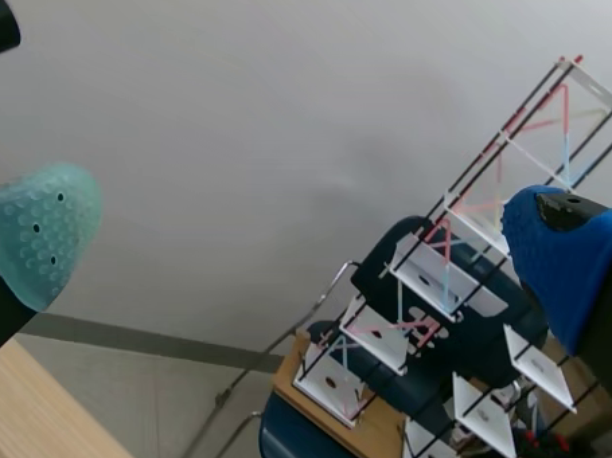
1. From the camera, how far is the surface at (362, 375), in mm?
1204
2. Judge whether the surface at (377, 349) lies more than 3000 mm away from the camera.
no
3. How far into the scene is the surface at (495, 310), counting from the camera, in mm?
1164
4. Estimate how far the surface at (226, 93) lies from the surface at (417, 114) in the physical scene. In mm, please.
439
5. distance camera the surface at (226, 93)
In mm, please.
1127
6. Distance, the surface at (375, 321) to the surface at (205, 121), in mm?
569
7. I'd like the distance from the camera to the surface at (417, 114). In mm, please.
1206
